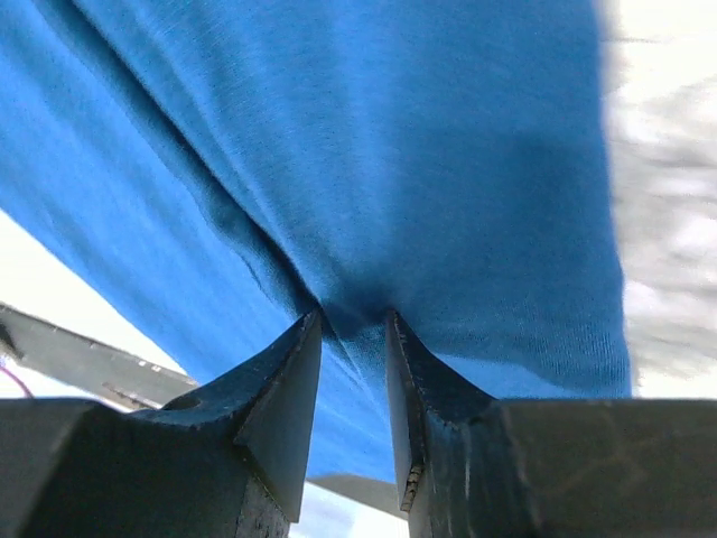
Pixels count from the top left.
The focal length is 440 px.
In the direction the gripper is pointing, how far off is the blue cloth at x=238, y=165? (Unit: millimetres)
17 mm
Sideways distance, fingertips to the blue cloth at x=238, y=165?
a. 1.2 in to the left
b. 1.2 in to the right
a
